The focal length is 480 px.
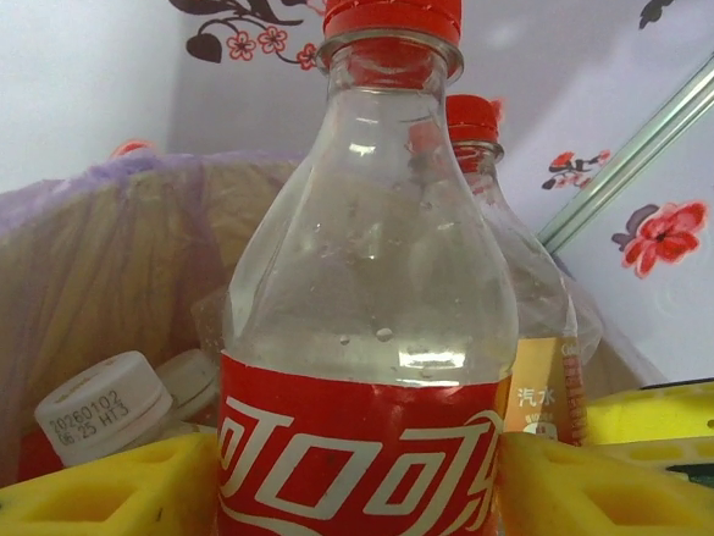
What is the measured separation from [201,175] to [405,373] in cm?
13.0

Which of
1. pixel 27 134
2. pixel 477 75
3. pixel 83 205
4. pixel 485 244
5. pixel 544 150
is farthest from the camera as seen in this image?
pixel 544 150

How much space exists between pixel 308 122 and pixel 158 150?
124 millimetres

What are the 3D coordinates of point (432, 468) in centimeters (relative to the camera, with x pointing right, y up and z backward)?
(1.2, -3.2, -7.6)

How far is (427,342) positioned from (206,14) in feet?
1.025

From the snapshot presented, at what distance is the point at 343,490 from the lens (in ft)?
0.243

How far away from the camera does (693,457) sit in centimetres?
10.0

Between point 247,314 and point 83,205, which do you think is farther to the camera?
point 83,205

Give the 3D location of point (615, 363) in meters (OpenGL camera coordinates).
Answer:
(0.114, -0.042, -0.210)

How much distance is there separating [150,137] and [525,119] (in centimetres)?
38.0

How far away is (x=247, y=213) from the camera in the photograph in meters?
0.193

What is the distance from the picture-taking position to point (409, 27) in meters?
0.094

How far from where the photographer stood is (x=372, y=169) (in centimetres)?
9.0

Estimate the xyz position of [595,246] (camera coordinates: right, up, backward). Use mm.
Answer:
(349, 32, -704)

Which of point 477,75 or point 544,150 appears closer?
point 477,75

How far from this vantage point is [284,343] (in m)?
0.078

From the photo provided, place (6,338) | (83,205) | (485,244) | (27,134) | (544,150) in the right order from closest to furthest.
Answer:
(485,244) < (6,338) < (83,205) < (27,134) < (544,150)

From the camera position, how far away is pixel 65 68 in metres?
0.301

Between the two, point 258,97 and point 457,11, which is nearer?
point 457,11

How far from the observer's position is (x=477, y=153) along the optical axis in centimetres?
16.5

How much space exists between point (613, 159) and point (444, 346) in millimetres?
686

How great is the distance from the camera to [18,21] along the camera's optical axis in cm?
27.3

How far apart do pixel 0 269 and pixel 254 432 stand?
85 mm
